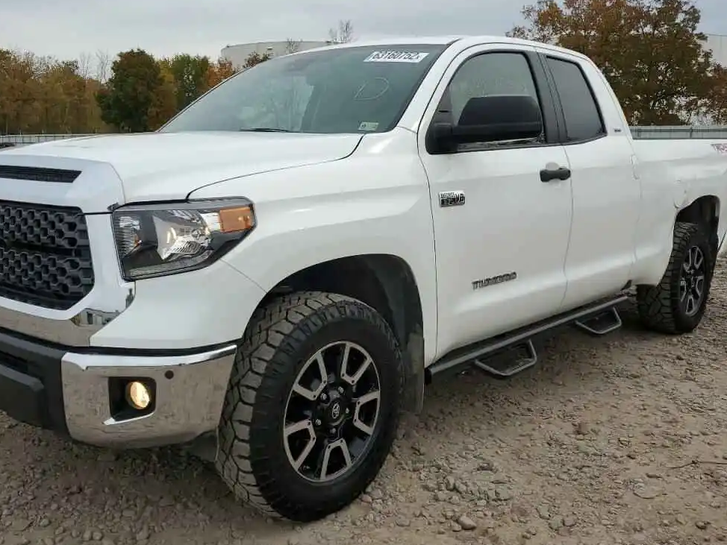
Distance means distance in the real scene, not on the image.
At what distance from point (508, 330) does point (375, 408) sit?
3.52ft

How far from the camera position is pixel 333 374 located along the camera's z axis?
9.20 ft

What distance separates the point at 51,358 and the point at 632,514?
7.42ft

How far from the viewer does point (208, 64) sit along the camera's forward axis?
198 ft

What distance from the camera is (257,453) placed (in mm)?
2541

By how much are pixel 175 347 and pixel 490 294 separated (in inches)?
65.7

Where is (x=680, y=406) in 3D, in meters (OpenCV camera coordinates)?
(1.70, 0.72, 4.17)

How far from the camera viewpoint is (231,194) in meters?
2.45

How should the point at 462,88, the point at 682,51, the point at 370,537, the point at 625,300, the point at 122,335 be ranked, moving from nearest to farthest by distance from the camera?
the point at 122,335 < the point at 370,537 < the point at 462,88 < the point at 625,300 < the point at 682,51

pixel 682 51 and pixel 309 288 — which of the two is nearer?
pixel 309 288

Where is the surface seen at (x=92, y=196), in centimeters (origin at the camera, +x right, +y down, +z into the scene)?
(-86, -24, 234)

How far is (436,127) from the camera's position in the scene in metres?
3.18

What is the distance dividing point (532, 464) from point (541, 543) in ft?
2.09

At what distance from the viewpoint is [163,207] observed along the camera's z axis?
235 centimetres

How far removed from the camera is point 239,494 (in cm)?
265

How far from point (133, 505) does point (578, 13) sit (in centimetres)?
3522

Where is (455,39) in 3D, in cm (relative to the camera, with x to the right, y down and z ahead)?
(46, -116, 372)

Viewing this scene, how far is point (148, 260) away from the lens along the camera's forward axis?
2.33 metres

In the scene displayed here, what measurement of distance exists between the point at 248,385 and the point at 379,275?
82 centimetres

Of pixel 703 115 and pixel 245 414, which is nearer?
pixel 245 414

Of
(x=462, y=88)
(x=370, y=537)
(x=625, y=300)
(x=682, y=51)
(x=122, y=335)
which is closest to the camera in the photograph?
(x=122, y=335)

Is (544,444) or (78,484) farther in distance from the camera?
(544,444)

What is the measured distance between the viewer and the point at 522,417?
399 centimetres
